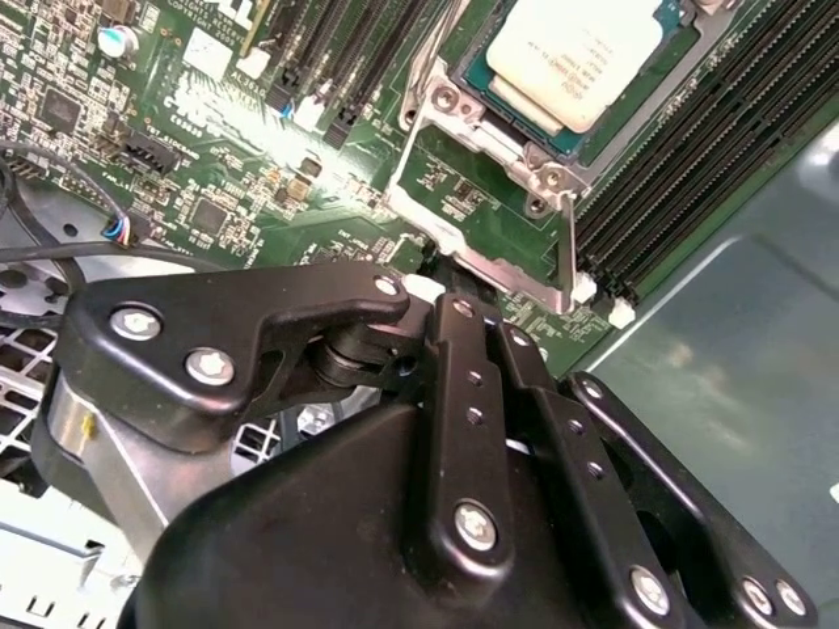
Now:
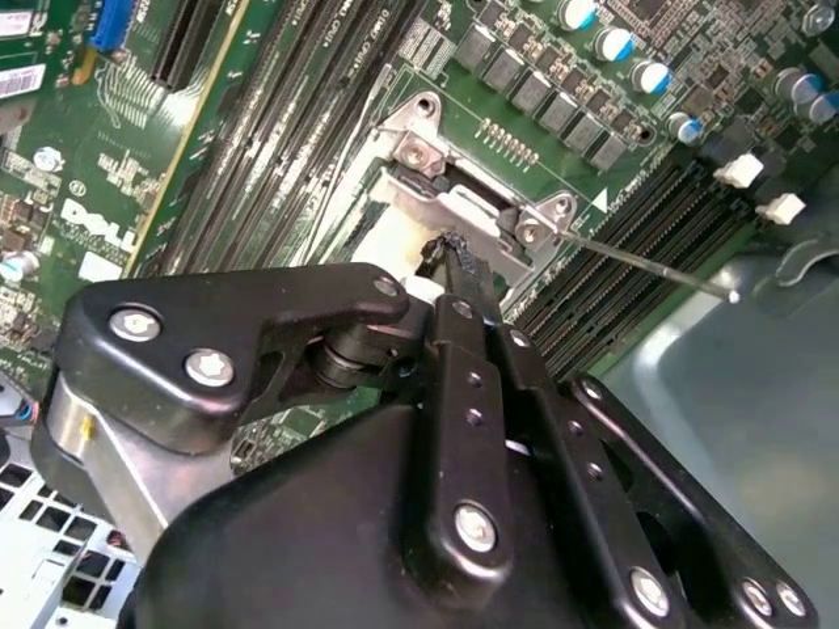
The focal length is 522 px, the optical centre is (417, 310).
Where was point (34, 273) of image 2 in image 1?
[132, 58]
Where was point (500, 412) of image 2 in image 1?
on the gripper
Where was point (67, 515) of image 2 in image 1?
hidden
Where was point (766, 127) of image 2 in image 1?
out of view
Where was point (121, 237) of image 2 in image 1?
[237, 6]
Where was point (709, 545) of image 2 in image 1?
on the gripper
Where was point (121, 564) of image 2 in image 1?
hidden
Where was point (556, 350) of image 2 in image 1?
[711, 157]
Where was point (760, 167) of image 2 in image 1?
out of view
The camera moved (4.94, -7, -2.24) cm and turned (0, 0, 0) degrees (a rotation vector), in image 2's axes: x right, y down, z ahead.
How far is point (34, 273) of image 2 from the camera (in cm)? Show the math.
Match in image 1: (132, 58)
Lens distortion: small
Without the rotation = (132, 58) rotated by (0, 0, 0) degrees = (132, 58)
Disparity in y = 58 - 273 = -215 px
Pixels from centre = 58 - 310 = -252 px
Depth = (focal length * move down - pixels from centre * move ahead) / disparity = (522 * (-7) - (-252) * (-2.24)) / (-215) = (-3654 - 564.48) / (-215) = -4218.48 / (-215) = 19.6 cm
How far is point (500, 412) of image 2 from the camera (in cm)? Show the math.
Match in image 1: it moves with the camera, so can't triangulate
Depth ≈ 9.1 cm
